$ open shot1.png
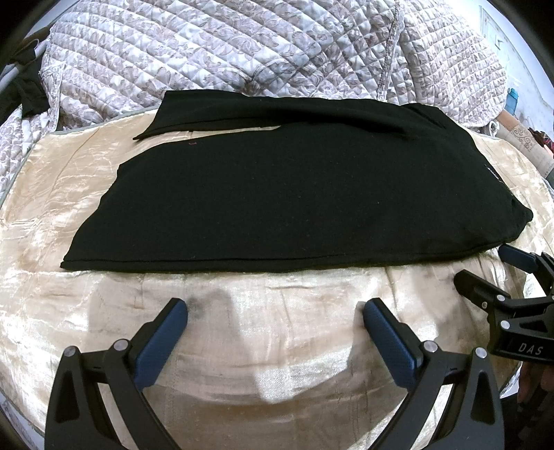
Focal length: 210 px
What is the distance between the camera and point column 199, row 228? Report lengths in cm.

13.1 centimeters

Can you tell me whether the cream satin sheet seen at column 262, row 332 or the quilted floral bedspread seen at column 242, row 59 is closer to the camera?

The cream satin sheet

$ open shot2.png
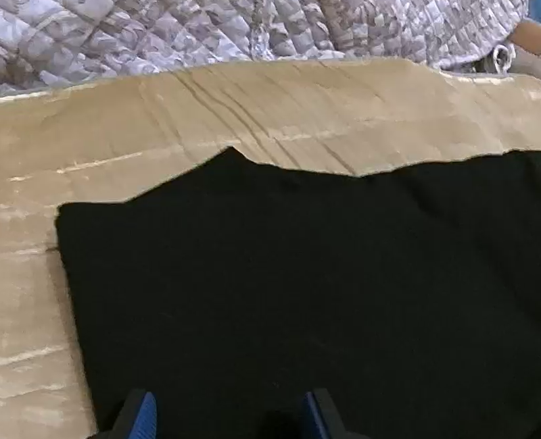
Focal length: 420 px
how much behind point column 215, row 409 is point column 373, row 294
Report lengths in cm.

5.2 centimeters

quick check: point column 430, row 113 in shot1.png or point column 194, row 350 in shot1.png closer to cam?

Point column 194, row 350 in shot1.png

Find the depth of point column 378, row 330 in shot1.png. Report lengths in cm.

8.5 centimeters

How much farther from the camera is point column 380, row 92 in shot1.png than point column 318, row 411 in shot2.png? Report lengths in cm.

26.5 centimeters

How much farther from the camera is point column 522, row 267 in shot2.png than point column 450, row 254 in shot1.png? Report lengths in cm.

9.1 centimeters

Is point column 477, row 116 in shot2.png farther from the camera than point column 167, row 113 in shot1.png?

Yes

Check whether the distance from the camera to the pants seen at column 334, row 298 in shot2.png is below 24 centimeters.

Yes

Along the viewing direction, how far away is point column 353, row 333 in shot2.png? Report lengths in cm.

15.4 centimeters

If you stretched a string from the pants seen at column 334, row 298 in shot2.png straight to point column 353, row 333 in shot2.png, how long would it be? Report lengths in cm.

1.8 centimeters

